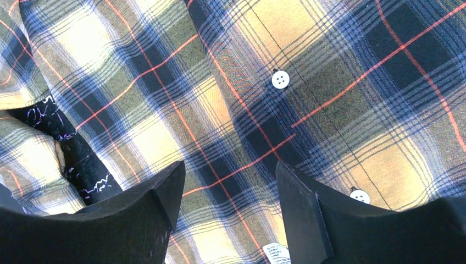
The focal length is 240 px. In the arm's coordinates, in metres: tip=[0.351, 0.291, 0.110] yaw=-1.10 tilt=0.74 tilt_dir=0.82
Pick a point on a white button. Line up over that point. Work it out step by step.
White button: at (280, 78)
Where the gripper would land: (241, 144)
Gap right in the picture: about 0.031 m
Gap up in the picture: about 0.053 m
Picture right, in the arm's axes = (cos(yaw), sin(yaw)) = (cos(-1.10), sin(-1.10)) = (0.454, -0.891)
Picture up, in the arm's axes = (-sin(yaw), cos(yaw)) = (0.891, 0.454)
Move = gap right * picture right + gap up * picture up = 0.031 * (0.454, -0.891) + 0.053 * (0.891, 0.454) = (0.061, -0.004) m
Goal = tip + move = (0.351, 0.291) + (0.061, -0.004) = (0.412, 0.287) m
Distance to move = sqrt(0.061^2 + (-0.004)^2) = 0.061 m
Lined up to begin with (within 0.02 m)? 0.061 >= 0.02, so no
